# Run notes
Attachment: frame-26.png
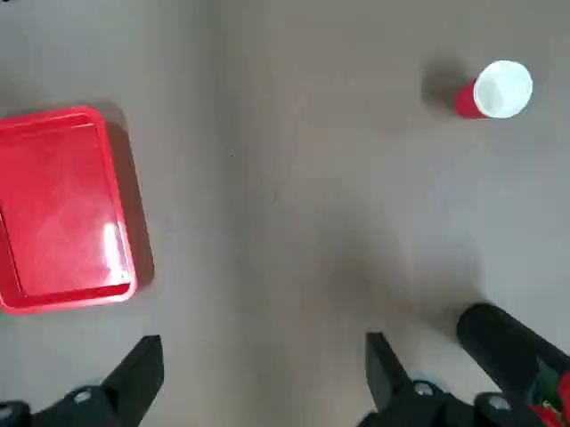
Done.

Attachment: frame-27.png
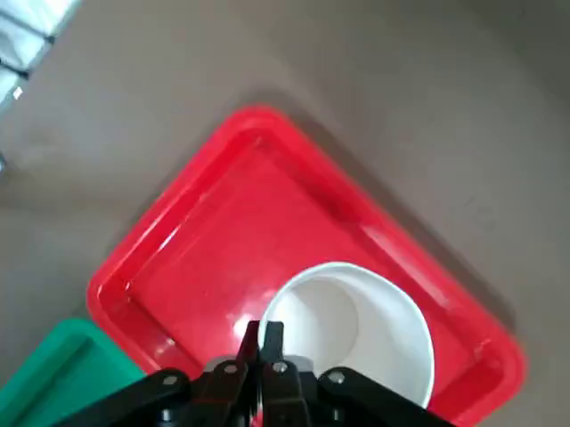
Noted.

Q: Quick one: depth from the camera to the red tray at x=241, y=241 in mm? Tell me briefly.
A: Around 327mm.
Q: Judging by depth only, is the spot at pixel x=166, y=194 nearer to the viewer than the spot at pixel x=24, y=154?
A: yep
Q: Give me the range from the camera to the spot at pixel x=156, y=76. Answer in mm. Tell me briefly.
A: I'd say 321mm.
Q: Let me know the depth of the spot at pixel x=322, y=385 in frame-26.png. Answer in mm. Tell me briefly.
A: Around 625mm.
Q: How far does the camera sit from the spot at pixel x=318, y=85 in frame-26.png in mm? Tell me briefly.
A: I'd say 558mm.
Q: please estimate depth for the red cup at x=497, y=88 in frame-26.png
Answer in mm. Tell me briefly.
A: Around 464mm.
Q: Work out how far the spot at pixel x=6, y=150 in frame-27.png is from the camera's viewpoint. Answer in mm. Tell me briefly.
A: It's about 351mm away.
